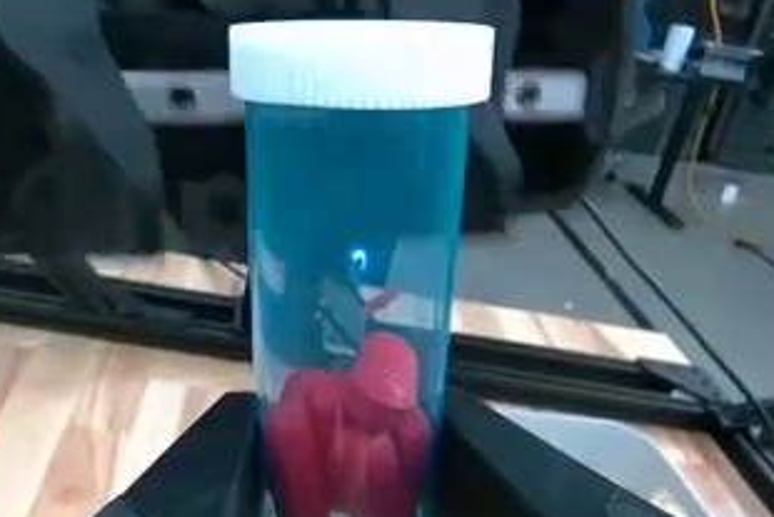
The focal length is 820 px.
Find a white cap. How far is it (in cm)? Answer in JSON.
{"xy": [325, 63], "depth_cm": 7.7}
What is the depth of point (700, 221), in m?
4.421
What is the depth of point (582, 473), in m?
0.080
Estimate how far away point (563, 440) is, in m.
0.481
